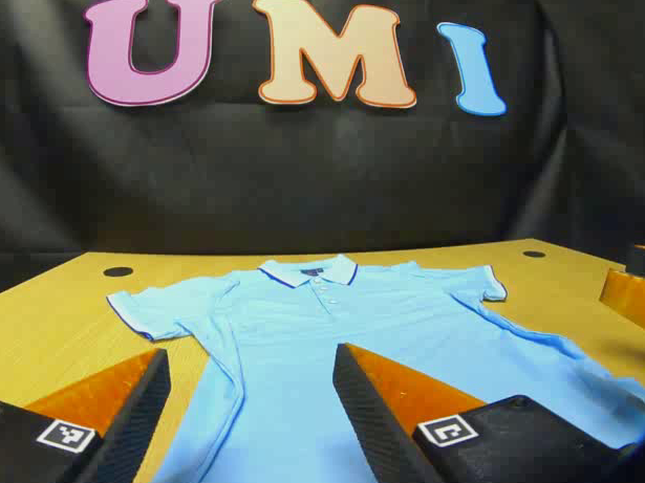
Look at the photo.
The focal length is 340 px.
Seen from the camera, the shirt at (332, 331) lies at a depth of 338 mm.
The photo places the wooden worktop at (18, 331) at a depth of 244 mm.
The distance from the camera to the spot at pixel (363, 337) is 323 mm.
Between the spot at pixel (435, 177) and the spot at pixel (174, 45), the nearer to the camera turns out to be the spot at pixel (174, 45).
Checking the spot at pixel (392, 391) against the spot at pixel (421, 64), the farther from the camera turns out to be the spot at pixel (421, 64).
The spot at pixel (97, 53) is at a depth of 471 mm.
